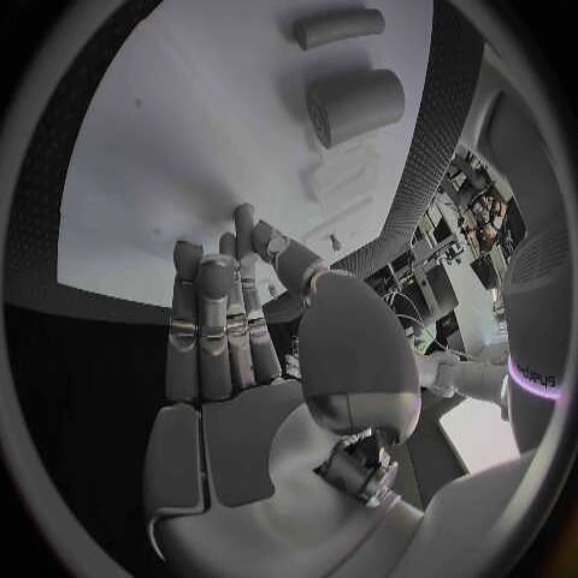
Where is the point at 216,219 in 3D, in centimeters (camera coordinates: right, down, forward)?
(-6.5, -5.1, 13.9)

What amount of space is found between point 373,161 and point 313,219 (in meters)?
0.092

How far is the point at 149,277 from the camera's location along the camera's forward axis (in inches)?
6.07

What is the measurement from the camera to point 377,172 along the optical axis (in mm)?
157

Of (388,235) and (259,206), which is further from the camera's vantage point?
(388,235)

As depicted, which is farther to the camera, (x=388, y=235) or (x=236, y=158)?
(x=388, y=235)

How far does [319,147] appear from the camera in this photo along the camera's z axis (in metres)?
0.115

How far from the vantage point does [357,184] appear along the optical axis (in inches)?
6.48

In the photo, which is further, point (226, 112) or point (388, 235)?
point (388, 235)

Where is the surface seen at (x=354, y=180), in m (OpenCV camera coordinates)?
(0.078, -0.096, 0.157)

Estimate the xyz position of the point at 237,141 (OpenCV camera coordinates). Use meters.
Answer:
(-0.032, -0.080, 0.091)

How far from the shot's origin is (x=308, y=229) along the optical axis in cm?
21.0

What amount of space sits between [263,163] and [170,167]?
0.069 m

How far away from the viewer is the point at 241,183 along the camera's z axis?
0.120 meters

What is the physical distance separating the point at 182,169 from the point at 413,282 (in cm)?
144.6

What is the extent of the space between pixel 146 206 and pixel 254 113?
98 mm

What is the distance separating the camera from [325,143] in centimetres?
8.9

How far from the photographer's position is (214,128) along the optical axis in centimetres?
7.7

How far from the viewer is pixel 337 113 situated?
0.222 ft

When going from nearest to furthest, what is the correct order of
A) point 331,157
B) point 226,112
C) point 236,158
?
point 226,112 < point 236,158 < point 331,157

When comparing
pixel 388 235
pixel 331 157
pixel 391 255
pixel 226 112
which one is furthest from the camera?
pixel 391 255

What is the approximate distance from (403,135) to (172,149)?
0.213m

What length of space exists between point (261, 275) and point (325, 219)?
4.94 inches
